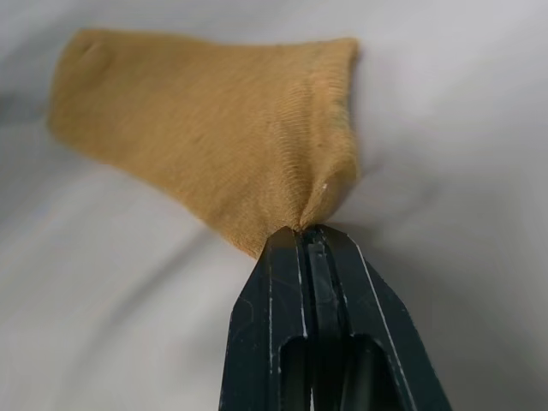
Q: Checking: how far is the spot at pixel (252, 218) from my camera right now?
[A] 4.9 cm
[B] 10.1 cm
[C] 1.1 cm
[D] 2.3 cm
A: [B]
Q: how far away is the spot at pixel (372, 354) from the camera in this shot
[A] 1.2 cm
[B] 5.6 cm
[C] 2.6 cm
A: [B]
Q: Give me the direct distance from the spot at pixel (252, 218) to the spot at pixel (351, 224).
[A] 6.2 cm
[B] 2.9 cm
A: [B]
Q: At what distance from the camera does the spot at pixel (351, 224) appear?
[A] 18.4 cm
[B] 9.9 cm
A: [B]
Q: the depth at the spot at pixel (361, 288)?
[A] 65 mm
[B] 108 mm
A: [A]
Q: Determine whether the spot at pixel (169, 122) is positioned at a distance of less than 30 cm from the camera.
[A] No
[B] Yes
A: [B]
